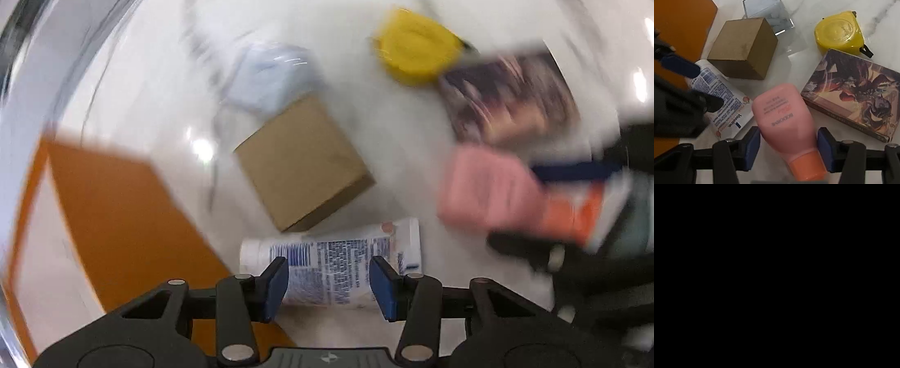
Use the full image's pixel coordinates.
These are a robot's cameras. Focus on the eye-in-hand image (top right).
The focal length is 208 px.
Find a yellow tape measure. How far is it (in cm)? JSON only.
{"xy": [839, 34], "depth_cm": 20.0}
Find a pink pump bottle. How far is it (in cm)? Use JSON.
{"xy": [786, 121], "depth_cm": 13.6}
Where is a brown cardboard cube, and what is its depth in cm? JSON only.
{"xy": [743, 48], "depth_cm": 20.1}
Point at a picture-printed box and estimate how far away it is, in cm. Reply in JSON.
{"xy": [859, 90], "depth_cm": 16.2}
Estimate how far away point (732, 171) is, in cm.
6.8
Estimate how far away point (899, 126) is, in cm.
15.8
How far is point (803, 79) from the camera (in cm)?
21.3
